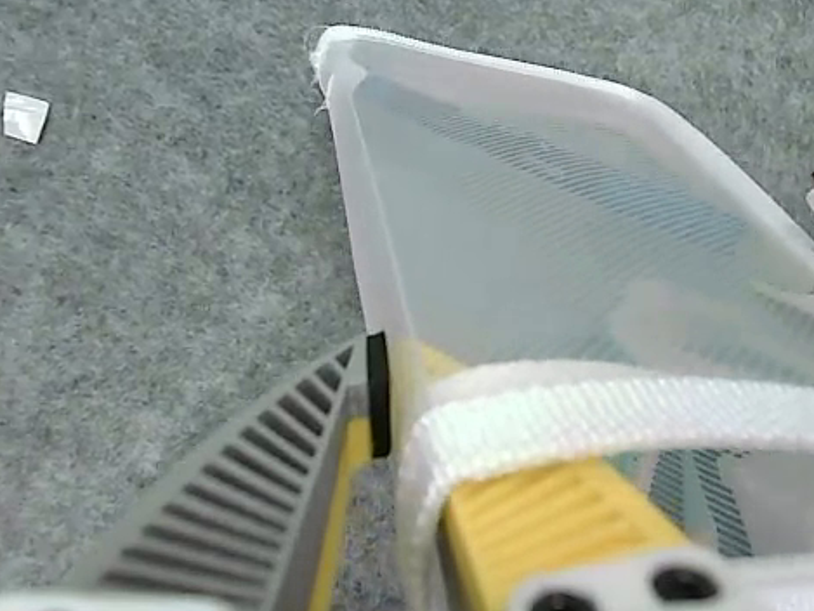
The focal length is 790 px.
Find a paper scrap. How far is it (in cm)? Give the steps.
Pixel: (26, 117)
Edges: (17, 139), (28, 95)
Span in pixels = √((28 − 17)² + (139 − 95)²) = 45 px
Real span ≈ 1.4 cm
Distance from the camera = focal length × real span / span in pixels = 790 × 1.4 / 45 = 24.6 cm
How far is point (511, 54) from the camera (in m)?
0.288
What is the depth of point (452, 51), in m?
0.270
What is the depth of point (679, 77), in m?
0.303
